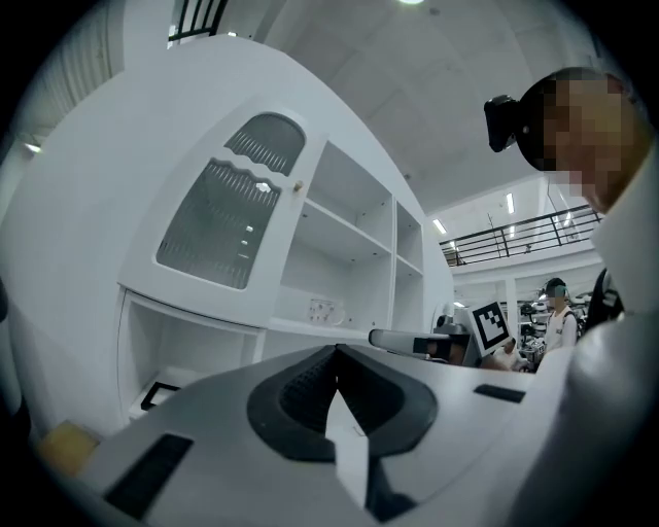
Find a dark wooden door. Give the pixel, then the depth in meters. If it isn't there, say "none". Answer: none
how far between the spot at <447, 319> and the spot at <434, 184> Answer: ~4.965 m
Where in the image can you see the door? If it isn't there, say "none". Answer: <216, 227>
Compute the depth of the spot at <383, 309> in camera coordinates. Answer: ~0.540 m
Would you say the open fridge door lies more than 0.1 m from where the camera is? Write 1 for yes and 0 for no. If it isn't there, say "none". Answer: none
